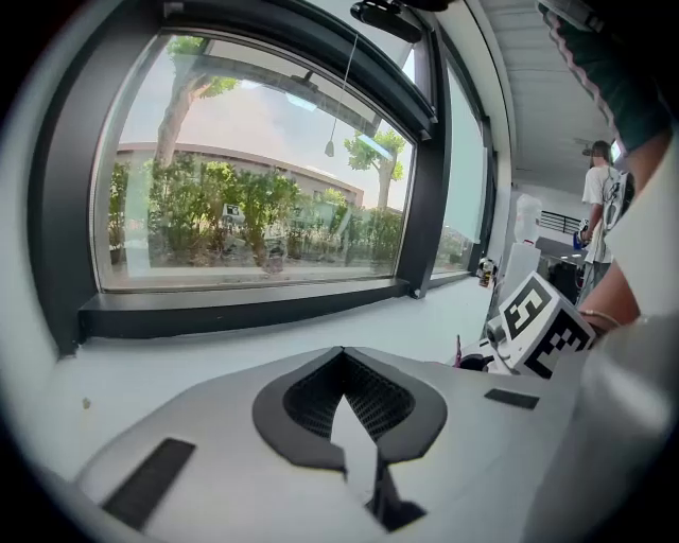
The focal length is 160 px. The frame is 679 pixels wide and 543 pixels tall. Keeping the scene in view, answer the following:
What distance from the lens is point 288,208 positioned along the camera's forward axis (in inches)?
13.38

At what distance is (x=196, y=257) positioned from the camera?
0.827ft

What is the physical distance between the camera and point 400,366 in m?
0.076

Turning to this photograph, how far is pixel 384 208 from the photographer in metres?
0.526

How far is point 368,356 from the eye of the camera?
0.295ft

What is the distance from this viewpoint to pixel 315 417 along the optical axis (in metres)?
0.070

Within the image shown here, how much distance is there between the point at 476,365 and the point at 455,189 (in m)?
1.152

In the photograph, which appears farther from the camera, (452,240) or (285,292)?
(452,240)

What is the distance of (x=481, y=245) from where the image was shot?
1559mm

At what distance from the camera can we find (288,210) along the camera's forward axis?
1.118 feet

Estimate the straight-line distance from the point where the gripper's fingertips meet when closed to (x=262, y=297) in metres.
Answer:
0.232

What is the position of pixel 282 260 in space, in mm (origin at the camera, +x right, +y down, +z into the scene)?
(-138, -23, 366)

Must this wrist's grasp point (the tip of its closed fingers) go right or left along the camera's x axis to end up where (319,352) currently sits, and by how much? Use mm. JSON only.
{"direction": "left", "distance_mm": 22}

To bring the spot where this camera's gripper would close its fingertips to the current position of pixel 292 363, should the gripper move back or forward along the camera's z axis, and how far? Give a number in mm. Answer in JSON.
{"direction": "back", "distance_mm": 28}

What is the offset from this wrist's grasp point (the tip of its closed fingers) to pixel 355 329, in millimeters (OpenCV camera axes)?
(24, 74, 221)

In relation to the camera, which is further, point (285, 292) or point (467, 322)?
point (467, 322)

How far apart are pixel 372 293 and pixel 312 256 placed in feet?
0.651

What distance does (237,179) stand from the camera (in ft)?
0.850

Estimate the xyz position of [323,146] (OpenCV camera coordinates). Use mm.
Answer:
(-45, -307, 339)

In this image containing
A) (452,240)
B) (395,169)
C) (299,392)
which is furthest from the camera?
(452,240)

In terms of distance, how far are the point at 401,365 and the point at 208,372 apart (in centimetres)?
23.7

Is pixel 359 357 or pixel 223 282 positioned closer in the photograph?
pixel 359 357

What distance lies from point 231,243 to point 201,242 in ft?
0.202

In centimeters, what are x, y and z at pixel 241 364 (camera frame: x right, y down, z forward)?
(-14.1, 13.4, 18.6)

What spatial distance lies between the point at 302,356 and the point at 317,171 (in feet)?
1.304

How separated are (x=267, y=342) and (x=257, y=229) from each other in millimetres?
226

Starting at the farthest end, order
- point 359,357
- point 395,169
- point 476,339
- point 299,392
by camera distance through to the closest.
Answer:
point 395,169
point 476,339
point 359,357
point 299,392
